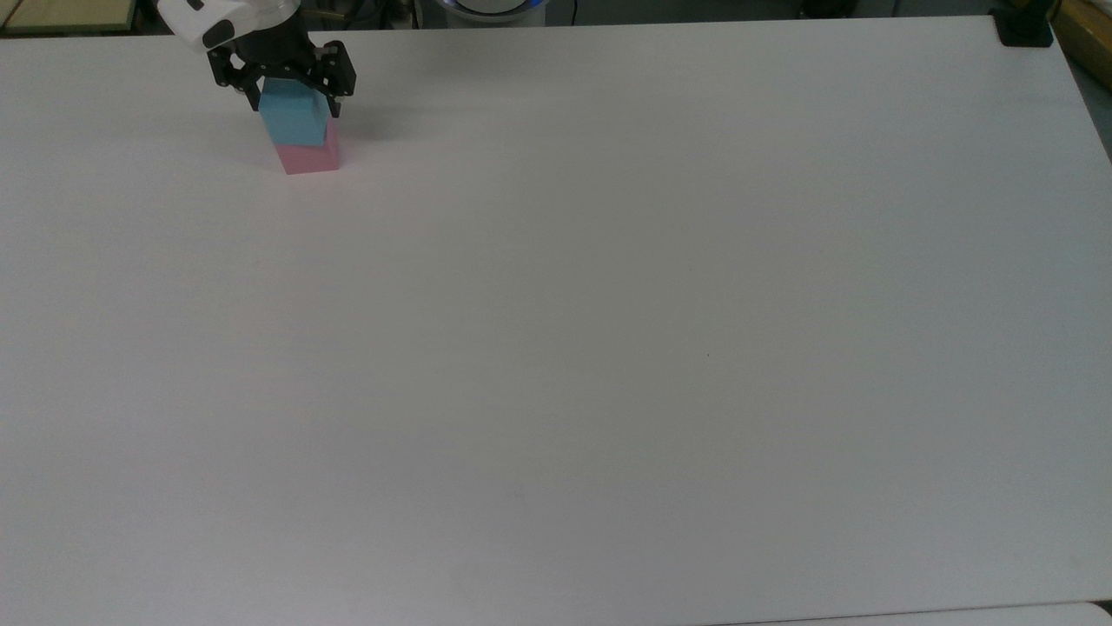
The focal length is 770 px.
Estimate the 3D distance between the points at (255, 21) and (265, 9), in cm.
1.6
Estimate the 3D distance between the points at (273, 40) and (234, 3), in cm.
6.7
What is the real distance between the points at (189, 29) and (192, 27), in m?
0.003
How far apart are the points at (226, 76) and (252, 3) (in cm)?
16.3
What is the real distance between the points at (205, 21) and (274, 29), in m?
0.07
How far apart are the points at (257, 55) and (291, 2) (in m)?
0.07
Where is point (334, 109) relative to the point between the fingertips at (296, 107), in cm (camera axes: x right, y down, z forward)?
4.9, 0.6, -1.7
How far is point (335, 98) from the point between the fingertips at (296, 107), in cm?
6.1
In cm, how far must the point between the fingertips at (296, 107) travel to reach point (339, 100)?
6.2
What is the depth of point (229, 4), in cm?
71.0
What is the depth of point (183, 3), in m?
0.72
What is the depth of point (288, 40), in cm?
78.7
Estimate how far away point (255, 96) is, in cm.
90.4
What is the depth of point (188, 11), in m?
0.71
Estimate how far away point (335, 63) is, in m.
0.83
